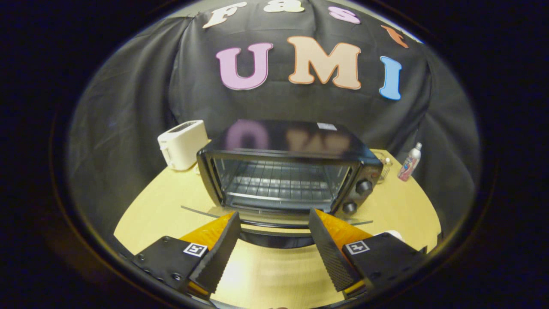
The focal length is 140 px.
[request] Tell me how much more distant the white slot toaster at pixel <182, 143> is than point <261, 159>. [cm]
[reply] 21.2 cm more distance.
[request] Depth order question: does point <174, 93> come after the black toaster oven at pixel <292, 141> going away from the camera?
[reply] yep
[request] How far do you reckon the white slot toaster at pixel <182, 143> is from the black toaster oven at pixel <292, 141>? [cm]
[reply] Around 40.7 cm.
[request] Say the depth of point <206, 234>. [cm]
[reply] It's about 8.6 cm away.
[request] Please tell me the depth of point <288, 189> as seen from the camera. [cm]
[reply] Roughly 35.5 cm.
